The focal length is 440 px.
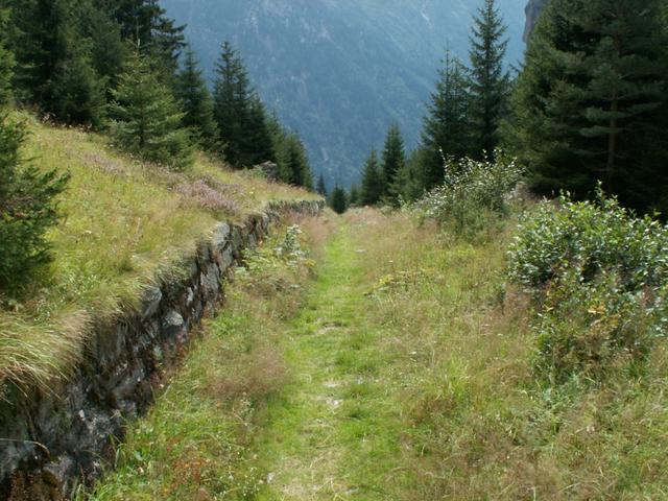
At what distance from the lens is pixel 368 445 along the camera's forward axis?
468 cm

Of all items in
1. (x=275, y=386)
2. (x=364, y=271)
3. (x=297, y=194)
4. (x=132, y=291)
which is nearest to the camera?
(x=132, y=291)

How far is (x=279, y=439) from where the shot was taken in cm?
487

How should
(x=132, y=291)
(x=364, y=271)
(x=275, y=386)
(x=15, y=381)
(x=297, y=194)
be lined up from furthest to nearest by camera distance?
1. (x=297, y=194)
2. (x=364, y=271)
3. (x=275, y=386)
4. (x=132, y=291)
5. (x=15, y=381)

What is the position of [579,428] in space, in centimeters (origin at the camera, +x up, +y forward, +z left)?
(-158, 391, -218)

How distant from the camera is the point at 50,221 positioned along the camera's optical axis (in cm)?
375

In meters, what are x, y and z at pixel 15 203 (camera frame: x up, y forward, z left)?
(0.40, 3.70, 2.67)

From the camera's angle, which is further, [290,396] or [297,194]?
[297,194]

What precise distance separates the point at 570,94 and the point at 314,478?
42.5 feet

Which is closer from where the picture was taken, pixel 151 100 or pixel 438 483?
pixel 438 483

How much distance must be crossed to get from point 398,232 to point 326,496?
33.4ft

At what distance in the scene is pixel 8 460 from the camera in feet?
9.19

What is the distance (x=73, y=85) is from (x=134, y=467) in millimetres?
16700

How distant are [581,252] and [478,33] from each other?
22.6 m

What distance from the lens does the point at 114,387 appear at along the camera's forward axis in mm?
4098

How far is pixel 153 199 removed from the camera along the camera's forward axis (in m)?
7.96

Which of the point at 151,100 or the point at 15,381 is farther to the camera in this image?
the point at 151,100

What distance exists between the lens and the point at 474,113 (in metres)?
24.2

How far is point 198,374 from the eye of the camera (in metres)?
5.31

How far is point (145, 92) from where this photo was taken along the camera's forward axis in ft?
41.3

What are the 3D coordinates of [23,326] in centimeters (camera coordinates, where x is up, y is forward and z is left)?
(-57, 330, 232)

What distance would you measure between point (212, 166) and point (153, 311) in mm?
13843

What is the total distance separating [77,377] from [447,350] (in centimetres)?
411
